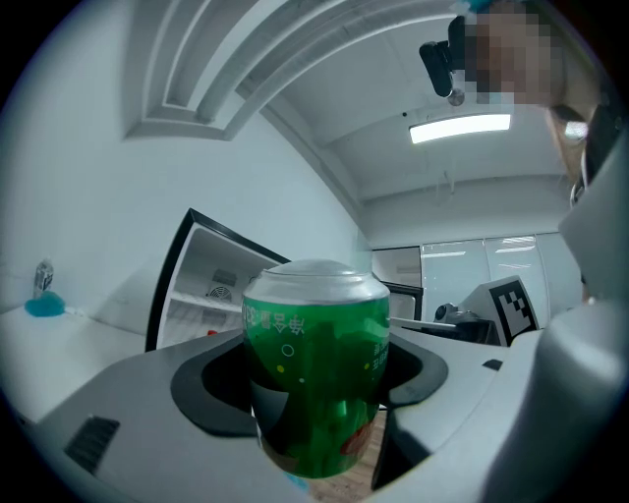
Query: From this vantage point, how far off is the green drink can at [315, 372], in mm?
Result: Around 58 mm.
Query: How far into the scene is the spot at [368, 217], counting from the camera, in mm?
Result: Around 2794 mm.
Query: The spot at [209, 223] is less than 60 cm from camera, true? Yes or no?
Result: Yes.
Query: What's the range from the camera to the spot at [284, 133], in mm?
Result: Around 1348 mm.
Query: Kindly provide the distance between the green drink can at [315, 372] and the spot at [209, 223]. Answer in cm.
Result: Around 33.8 cm.
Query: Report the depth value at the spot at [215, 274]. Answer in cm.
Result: Around 45.7 cm.
